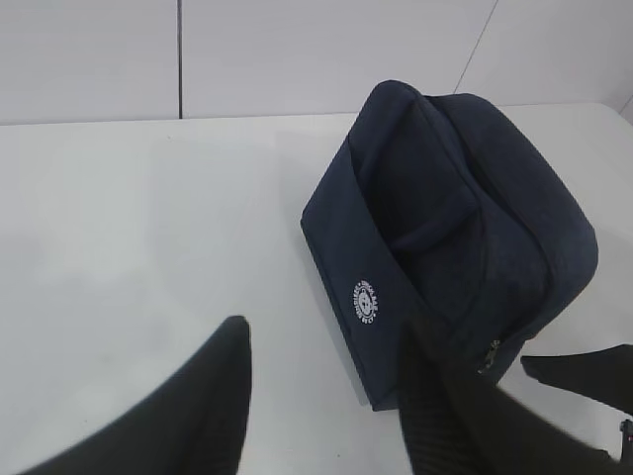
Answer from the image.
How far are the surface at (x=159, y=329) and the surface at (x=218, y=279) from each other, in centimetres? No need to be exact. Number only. 7
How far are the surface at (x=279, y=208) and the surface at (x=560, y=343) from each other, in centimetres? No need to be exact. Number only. 31
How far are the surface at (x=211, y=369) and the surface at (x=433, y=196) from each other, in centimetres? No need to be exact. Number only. 27
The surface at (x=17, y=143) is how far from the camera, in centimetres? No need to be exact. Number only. 51
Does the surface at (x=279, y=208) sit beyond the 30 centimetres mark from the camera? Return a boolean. true
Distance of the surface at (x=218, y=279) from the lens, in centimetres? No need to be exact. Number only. 45
